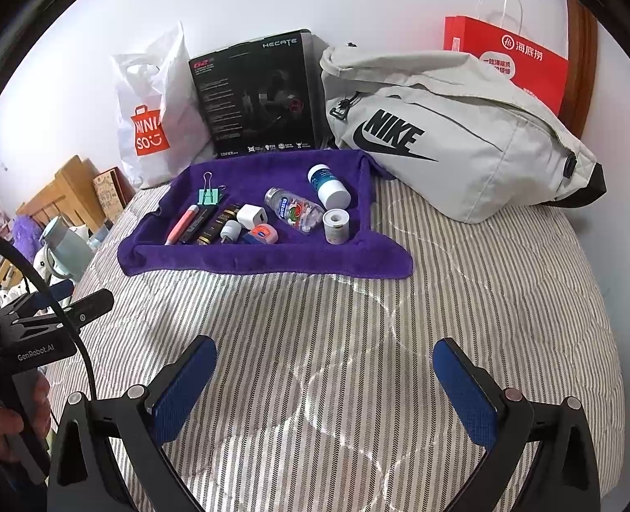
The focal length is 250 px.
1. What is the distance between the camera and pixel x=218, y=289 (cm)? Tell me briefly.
The camera is 28.4 centimeters from pixel x=218, y=289.
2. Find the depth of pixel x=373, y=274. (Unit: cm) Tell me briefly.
Approximately 25.8 centimeters.
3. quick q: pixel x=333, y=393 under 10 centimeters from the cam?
nope
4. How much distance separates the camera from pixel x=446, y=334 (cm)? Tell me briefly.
Maybe 21.1 centimeters.
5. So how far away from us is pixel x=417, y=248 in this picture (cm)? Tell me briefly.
28.2 centimeters.
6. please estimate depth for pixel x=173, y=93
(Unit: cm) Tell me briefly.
Close to 33.3 centimeters.
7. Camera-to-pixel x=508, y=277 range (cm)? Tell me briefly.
It's about 23.8 centimeters away.
